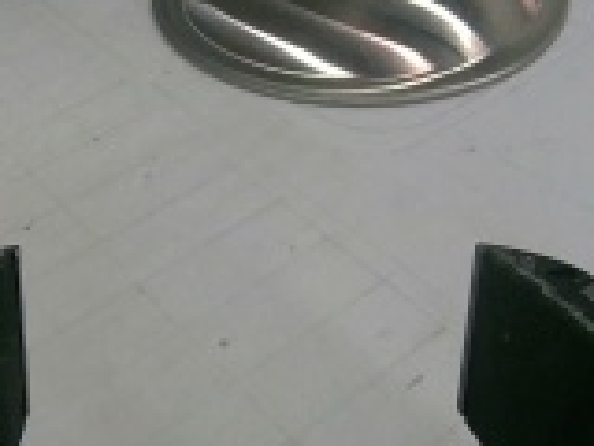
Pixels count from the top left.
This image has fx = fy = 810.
Determine the additional camera distance of pixel x=458, y=180 over pixel x=146, y=343. It's 45 millimeters farther away.
What depth would a depth sensor at the camera report for pixel x=321, y=273? Roughly 210 millimeters from the viewpoint.
is the camera less than 400 millimeters away from pixel x=90, y=340 yes
At what distance from the camera does pixel x=261, y=180 appear? It's about 235 millimeters away.
Compared with pixel x=57, y=425, is pixel x=399, y=165 farther from the camera? yes
distance pixel x=57, y=425 and pixel x=321, y=273 My estimate is 77 millimeters.
